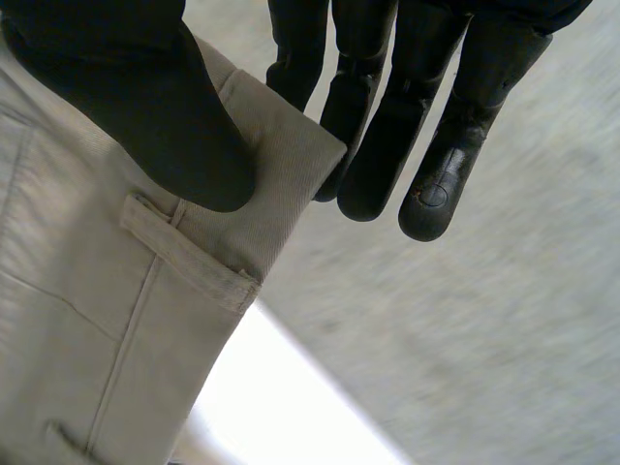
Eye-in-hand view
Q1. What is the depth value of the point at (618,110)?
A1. 57.8 cm

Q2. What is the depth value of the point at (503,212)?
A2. 62.4 cm

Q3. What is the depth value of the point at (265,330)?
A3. 67.8 cm

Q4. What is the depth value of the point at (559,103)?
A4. 59.8 cm

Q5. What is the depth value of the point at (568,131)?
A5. 59.6 cm

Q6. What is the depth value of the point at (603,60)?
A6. 58.2 cm

